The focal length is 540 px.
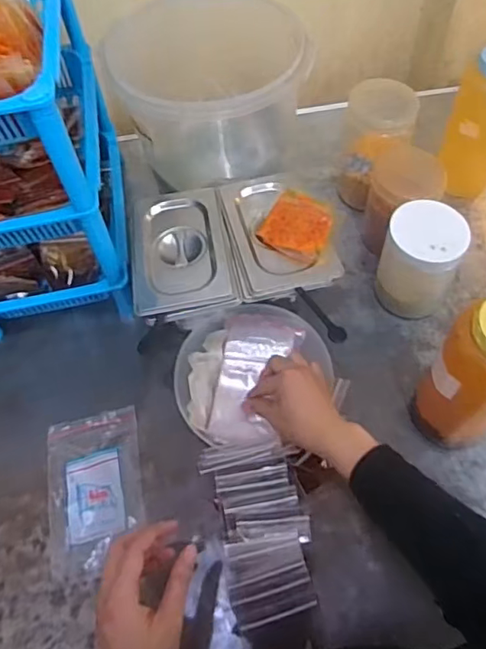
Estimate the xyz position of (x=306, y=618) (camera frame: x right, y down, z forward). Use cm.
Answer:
(5.7, 25.1, 51.7)

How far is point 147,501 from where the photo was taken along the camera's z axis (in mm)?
600

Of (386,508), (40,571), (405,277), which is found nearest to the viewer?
(386,508)

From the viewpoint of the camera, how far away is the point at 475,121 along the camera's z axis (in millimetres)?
669

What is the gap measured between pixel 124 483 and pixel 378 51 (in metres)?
0.82

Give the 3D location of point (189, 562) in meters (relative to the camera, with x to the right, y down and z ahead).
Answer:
(-0.040, 0.179, 0.457)

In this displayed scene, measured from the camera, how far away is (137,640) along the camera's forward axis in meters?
0.42

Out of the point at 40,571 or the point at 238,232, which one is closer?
the point at 40,571

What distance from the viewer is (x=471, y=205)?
0.78 m

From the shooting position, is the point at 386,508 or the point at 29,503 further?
the point at 29,503

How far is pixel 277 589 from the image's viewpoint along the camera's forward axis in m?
0.53

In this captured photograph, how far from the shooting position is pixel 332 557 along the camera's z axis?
0.56 m

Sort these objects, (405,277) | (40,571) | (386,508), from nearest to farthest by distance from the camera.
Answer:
(386,508) → (40,571) → (405,277)

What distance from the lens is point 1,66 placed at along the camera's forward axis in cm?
43.5

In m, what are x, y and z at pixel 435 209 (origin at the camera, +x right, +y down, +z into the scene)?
(0.223, -0.134, 0.602)

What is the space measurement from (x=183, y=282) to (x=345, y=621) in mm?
363

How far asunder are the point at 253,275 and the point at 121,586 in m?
0.32

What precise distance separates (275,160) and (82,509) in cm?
49.1

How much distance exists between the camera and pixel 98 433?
2.097ft

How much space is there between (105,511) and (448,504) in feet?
1.11

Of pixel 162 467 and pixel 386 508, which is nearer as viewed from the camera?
pixel 386 508

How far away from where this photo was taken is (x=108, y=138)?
2.562 feet

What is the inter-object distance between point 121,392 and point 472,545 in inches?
16.38
